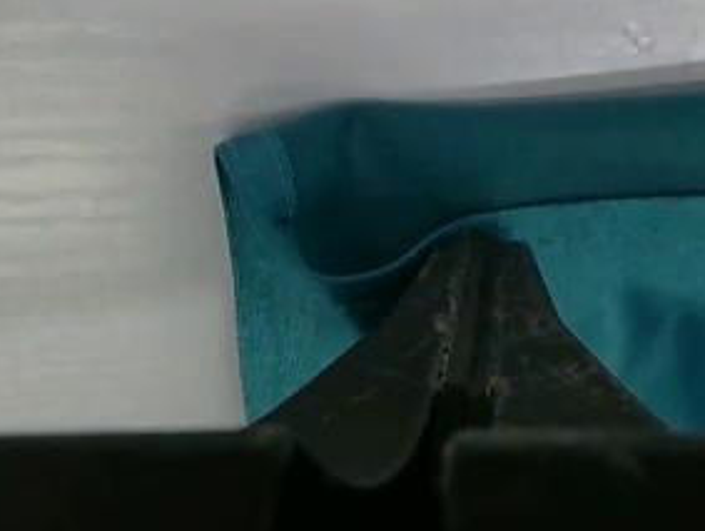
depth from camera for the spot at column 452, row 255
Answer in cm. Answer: approximately 13.3 cm
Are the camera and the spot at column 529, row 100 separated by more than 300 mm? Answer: no
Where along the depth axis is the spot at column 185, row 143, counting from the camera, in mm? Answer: approximately 154 mm
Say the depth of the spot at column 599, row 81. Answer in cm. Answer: approximately 15.2 cm
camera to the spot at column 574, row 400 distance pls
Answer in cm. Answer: approximately 8.3 cm
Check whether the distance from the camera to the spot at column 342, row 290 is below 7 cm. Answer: no
